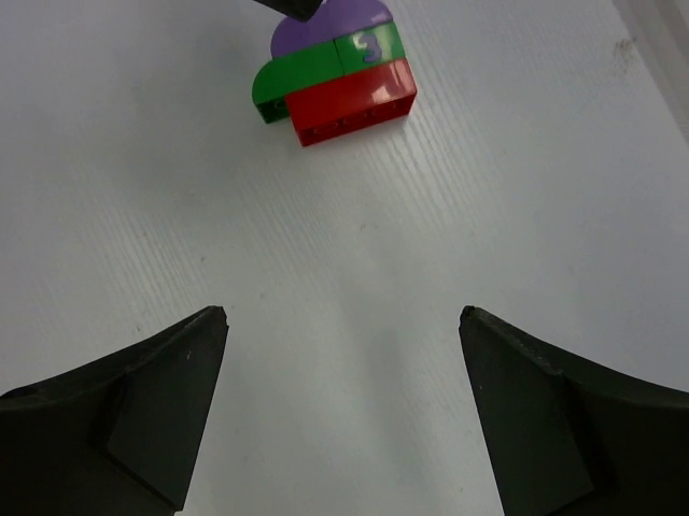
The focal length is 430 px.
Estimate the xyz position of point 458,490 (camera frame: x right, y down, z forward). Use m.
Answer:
(0.065, 0.131, 0.234)

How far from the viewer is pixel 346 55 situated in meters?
0.21

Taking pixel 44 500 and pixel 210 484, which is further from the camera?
pixel 210 484

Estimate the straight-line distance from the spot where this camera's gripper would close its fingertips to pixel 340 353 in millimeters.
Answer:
93

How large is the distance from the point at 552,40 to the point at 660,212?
114 mm

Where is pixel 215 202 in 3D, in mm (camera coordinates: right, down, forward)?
(-70, -30, 238)

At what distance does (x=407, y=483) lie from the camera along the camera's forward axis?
0.769 ft

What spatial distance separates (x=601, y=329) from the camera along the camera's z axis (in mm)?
234

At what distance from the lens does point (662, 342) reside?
23.3 centimetres

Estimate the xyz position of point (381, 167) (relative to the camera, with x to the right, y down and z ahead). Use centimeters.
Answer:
(2.3, -5.0, 23.7)

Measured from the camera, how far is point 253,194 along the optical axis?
0.781 ft

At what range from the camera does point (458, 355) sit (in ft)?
0.77

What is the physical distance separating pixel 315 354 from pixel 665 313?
0.20 metres

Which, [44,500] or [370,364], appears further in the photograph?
[370,364]

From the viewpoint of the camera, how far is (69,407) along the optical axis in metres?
0.07

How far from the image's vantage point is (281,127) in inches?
9.37

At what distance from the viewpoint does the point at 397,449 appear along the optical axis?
235 millimetres

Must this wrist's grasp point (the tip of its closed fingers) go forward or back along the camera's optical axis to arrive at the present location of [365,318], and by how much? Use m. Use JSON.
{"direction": "forward", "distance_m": 0.087}

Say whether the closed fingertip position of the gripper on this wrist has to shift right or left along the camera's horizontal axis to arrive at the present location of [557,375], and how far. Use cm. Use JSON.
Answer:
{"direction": "right", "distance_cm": 4.2}

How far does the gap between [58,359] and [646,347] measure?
331mm

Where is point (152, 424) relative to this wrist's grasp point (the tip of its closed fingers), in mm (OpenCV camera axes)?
(-42, 17, -55)

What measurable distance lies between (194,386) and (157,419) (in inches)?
0.89

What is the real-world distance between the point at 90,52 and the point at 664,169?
332mm

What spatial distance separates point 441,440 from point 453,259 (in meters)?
0.10

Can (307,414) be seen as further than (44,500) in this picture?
Yes
